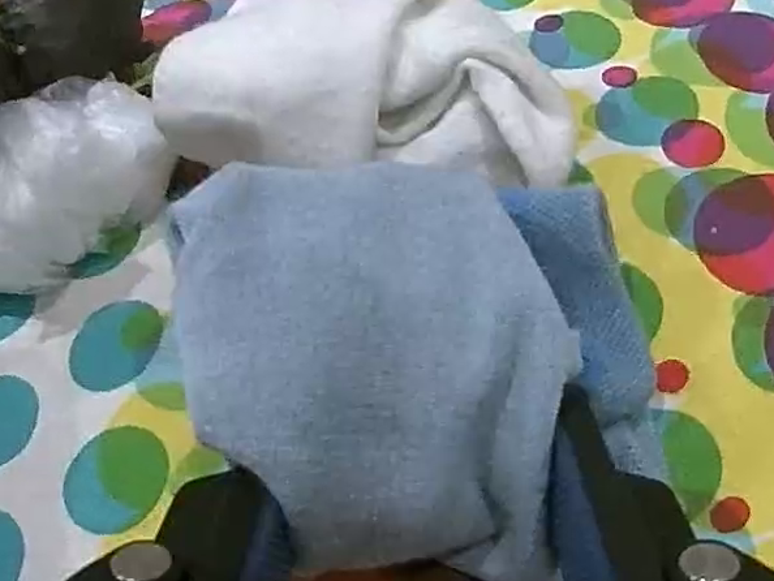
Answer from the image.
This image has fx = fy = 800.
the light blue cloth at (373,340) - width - 5 cm
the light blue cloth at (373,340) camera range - 10 cm
